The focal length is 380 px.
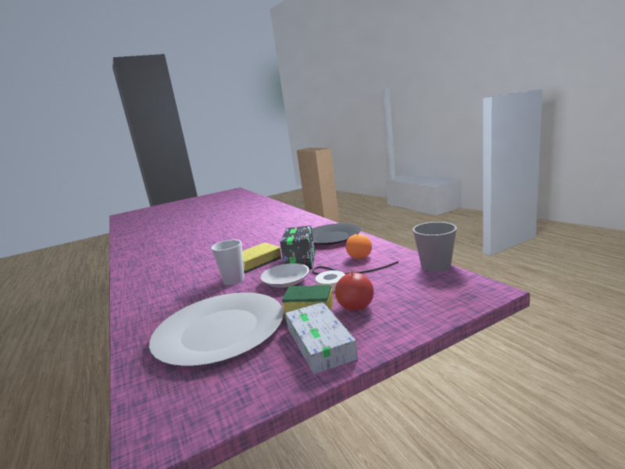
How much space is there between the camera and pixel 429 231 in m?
0.866

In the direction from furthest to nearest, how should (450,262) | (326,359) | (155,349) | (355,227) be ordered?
(355,227) > (450,262) > (155,349) > (326,359)

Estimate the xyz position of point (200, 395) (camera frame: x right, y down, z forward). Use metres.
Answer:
(-0.160, 0.230, 0.546)

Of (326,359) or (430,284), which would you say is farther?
(430,284)

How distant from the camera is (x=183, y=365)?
59.5 centimetres

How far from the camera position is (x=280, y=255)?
1.020 meters

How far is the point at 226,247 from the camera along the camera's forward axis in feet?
3.054

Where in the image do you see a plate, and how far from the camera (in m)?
[216,329], 0.709 m

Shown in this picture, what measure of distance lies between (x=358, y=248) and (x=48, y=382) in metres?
1.848

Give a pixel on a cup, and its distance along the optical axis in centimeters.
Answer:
(435, 245), 79.4 centimeters

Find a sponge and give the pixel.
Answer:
[260,256]

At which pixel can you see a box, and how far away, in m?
(321, 338), 0.582 m

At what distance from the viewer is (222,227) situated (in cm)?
140.8

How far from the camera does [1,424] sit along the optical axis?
5.382 feet

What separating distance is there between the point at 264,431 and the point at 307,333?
0.158 metres

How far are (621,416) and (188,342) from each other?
4.688 ft

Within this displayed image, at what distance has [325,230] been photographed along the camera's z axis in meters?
1.177

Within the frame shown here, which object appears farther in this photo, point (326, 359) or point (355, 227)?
point (355, 227)

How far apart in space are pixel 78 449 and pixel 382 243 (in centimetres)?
139.4

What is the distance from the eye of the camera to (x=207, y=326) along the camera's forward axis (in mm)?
724

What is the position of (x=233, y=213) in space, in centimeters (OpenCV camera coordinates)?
(-33.1, -8.7, 160.0)
